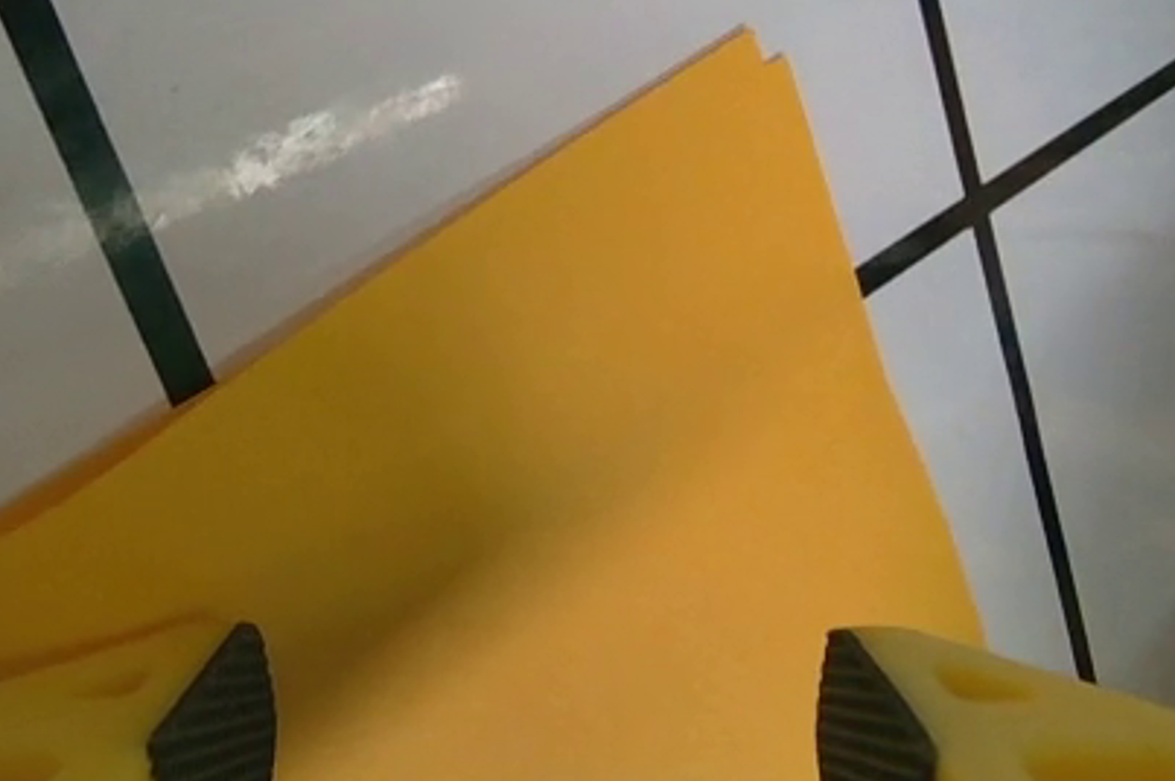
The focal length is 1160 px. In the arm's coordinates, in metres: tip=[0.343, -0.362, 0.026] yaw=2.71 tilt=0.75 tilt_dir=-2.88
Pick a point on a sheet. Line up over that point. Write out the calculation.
Sheet: pixel (593, 543)
Where the gripper would land: (449, 627)
Offset right in the picture ≈ 0.016 m
Offset up in the picture ≈ 0.005 m
Picture right, in the arm's axes = (cos(yaw), sin(yaw)) = (cos(2.71), sin(2.71)) = (-0.908, 0.418)
Picture up, in the arm's axes = (-sin(yaw), cos(yaw)) = (-0.418, -0.908)
Move = offset right × picture right + offset up × picture up = 0.016 × (-0.908, 0.418) + 0.005 × (-0.418, -0.908) = (-0.017, 0.002) m
New position = tip + move = (0.343, -0.362) + (-0.017, 0.002) = (0.326, -0.360) m
Length of the move = √((-0.017)² + 0.002²) = 0.017 m
Lined up before moving (within 0.02 m)? 0.017 < 0.02, so yes
